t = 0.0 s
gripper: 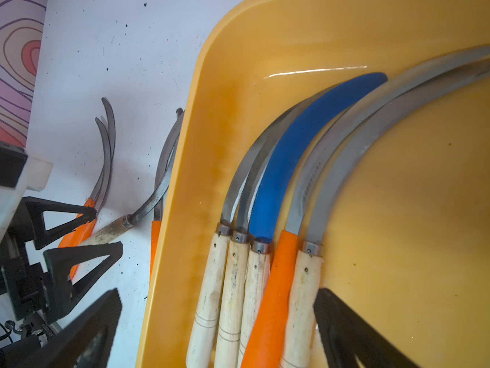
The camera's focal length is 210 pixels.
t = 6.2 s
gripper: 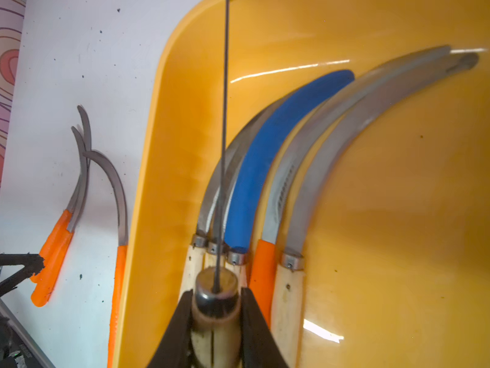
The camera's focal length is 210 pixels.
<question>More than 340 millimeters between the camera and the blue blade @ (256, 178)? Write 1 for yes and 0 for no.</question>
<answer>0</answer>
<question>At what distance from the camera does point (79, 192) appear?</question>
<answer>303 millimeters.</answer>
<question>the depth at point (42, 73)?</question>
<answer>398 millimeters.</answer>
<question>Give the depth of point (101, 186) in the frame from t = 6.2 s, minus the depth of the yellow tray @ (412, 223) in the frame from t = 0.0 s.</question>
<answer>122 millimeters.</answer>
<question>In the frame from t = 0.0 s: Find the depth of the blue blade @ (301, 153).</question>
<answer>193 millimeters.</answer>
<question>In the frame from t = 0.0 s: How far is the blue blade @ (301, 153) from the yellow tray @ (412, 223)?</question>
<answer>93 millimeters.</answer>
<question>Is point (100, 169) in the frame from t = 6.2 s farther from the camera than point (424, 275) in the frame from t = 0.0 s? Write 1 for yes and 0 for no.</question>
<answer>1</answer>
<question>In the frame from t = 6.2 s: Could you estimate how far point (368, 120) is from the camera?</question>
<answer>159 millimeters.</answer>
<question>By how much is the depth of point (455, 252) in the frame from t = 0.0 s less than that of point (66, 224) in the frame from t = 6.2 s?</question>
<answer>153 millimeters.</answer>
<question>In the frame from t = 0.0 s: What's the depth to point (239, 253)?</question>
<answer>196 millimeters.</answer>
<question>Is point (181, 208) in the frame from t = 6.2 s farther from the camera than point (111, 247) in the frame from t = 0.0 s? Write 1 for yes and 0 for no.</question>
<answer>0</answer>
